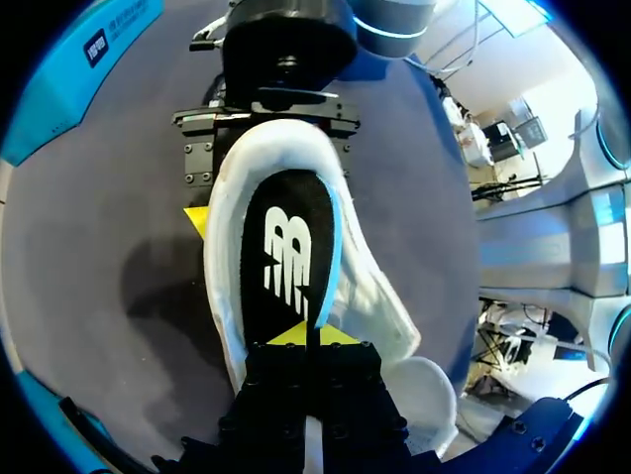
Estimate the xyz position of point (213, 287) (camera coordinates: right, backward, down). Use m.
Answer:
(-0.049, -0.090, 0.024)

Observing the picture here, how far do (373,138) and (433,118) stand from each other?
183mm

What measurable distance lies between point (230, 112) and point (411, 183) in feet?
0.746

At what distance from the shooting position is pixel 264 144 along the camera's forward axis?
0.076 m

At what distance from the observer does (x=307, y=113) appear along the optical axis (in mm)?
121

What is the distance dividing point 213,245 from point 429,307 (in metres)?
0.264

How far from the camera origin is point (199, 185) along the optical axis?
119 mm

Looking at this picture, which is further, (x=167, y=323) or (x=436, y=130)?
(x=436, y=130)

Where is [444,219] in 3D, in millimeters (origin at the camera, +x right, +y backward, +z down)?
(188, -265, -26)

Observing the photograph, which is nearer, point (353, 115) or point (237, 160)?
point (237, 160)

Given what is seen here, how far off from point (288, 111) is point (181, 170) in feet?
0.390

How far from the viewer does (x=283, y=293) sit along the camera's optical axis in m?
0.108

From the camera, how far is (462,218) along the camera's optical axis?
0.933 ft

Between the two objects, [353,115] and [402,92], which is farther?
[402,92]

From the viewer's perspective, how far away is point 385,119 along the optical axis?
251 mm

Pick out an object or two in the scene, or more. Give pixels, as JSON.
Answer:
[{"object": "black insole", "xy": [287, 257]}]

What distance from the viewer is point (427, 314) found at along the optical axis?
0.236m

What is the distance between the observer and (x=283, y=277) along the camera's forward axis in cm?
10.8
